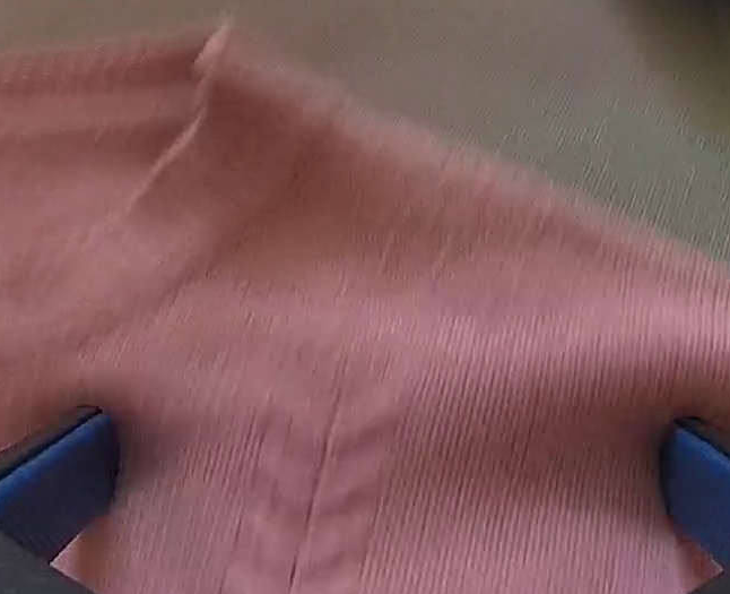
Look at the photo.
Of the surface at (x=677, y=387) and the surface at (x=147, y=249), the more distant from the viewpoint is the surface at (x=147, y=249).
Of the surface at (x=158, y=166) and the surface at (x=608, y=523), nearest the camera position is the surface at (x=608, y=523).
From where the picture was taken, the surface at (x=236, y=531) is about 5 inches away.
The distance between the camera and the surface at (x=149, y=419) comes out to 5 inches.
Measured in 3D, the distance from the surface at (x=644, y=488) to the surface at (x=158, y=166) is 4 inches.
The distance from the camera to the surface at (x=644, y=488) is 5 inches.
